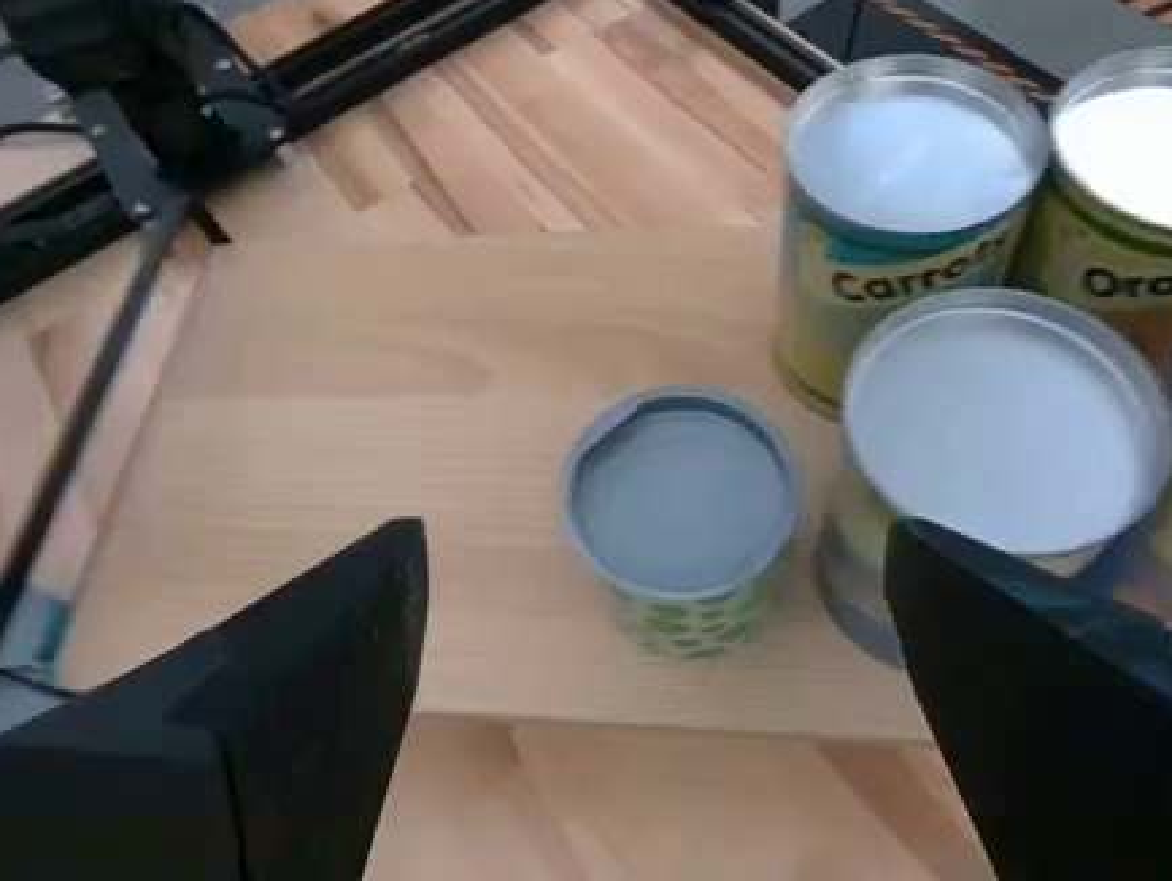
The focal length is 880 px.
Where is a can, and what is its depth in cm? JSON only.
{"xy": [914, 133], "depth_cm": 24.2}
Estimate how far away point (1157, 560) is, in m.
0.21
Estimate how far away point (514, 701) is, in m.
0.27
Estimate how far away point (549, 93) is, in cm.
64.5
